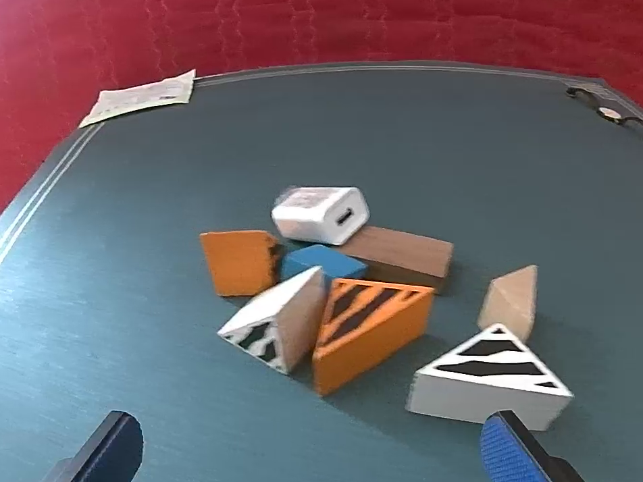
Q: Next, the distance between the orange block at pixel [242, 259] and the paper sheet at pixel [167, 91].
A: roughly 39.1 centimetres
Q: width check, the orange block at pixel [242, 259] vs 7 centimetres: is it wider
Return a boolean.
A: False
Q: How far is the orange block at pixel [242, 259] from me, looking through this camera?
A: It's 19.1 centimetres away.
